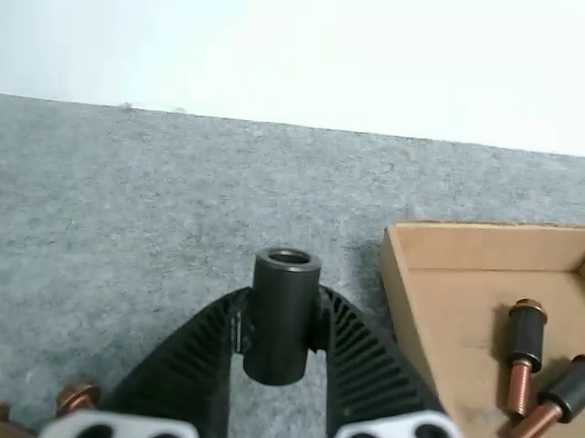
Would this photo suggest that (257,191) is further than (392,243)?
Yes

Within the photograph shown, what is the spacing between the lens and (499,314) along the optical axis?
25.8cm

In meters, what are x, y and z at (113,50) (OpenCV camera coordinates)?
(-0.197, -0.175, 0.429)

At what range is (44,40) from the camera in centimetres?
43.2

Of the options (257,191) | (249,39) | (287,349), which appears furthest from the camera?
(249,39)

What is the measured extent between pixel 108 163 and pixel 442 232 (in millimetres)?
291

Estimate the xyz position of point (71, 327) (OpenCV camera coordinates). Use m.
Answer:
(-0.131, 0.061, 0.235)

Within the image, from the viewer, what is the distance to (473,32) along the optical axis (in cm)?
38.0

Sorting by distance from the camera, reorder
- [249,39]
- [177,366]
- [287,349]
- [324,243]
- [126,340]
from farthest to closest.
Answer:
1. [249,39]
2. [324,243]
3. [126,340]
4. [287,349]
5. [177,366]

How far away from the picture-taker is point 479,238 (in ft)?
0.887

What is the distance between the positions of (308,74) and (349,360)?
37.2 cm

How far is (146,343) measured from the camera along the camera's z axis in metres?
0.230

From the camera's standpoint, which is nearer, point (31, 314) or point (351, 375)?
point (351, 375)

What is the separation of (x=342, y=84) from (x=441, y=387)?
325 millimetres

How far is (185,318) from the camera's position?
0.244m

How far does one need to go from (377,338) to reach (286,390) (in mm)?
129

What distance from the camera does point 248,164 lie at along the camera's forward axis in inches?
15.06

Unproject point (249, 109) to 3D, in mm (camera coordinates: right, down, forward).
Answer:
(-58, -120, 450)

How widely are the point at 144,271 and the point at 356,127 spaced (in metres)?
0.273

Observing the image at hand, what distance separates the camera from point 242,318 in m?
0.113

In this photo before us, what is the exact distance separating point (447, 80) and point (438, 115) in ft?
0.117

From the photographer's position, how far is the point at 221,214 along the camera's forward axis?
323mm

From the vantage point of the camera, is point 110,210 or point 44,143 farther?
point 44,143
